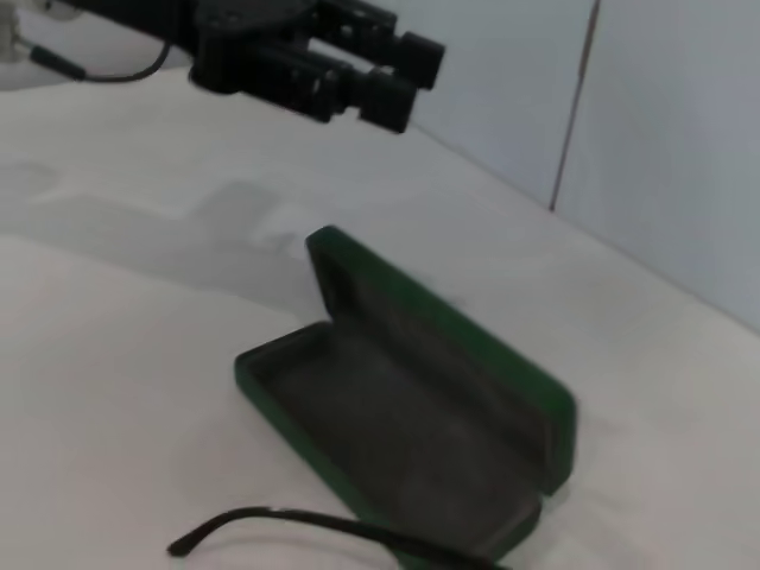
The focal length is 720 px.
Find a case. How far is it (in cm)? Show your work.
Position in the image: (404, 415)
Edge pixels: (292, 333), (541, 507)
Size in the image = √((541 - 292)² + (507 - 333)²) = 304 px
Real size ≈ 14.8 cm
Depth = focal length · real size / size in the image = 720 · 14.8 / 304 = 35.1 cm
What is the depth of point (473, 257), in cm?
46.8
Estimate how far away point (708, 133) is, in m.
0.405
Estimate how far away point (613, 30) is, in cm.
43.4
